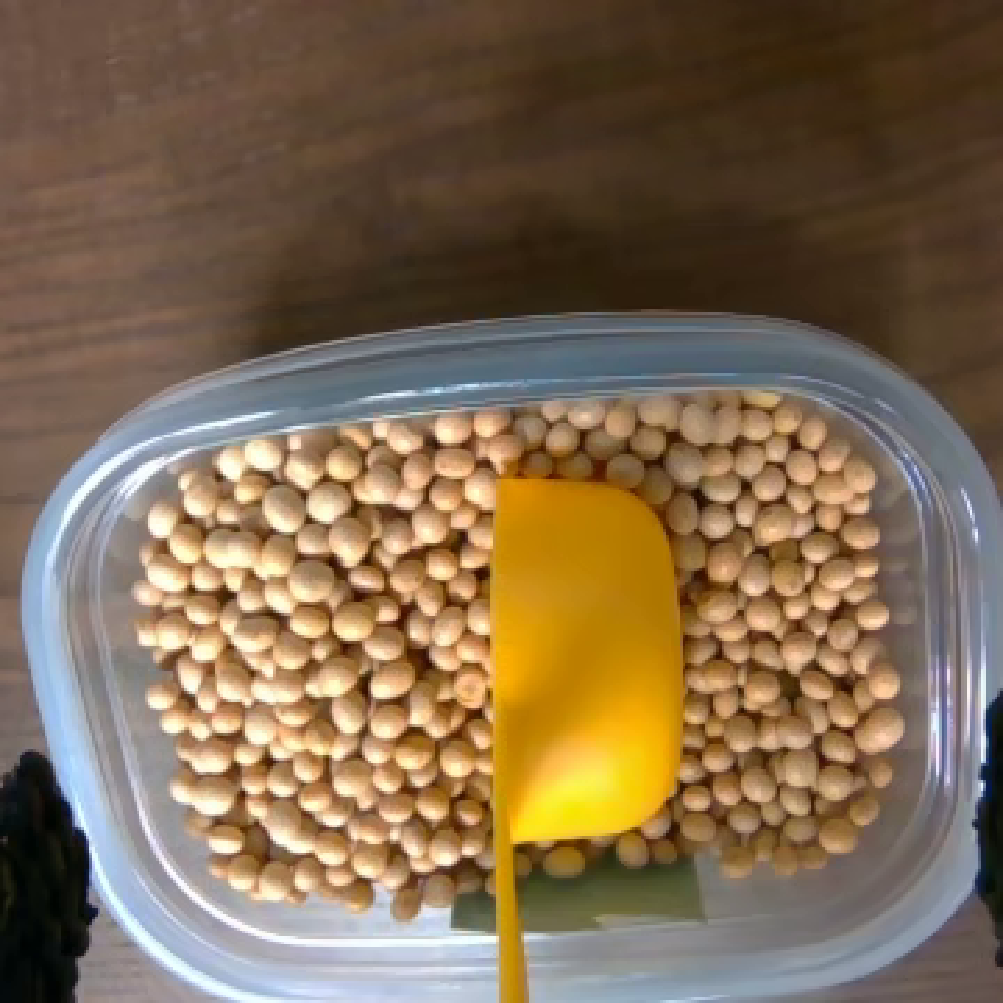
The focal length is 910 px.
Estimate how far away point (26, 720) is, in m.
0.239
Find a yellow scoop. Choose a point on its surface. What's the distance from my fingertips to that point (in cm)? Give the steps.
Where the fingertips would meet: at (496, 829), depth ≈ 9.5 cm
Yellow scoop: at (583, 656), depth ≈ 14.8 cm
Forward = object depth - fingertip depth = 14.8 - 9.5 = 5.3 cm
Right of the fingertips ≈ 1.4 cm
Down from the fingertips ≈ -0.9 cm
Total distance = sqrt(forward^2 + right^2 + down^2) = sqrt(5.3^2 + 1.4^2 + (-0.9)^2) = 5.6 cm
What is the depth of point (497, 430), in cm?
15.4
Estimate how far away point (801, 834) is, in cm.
17.0
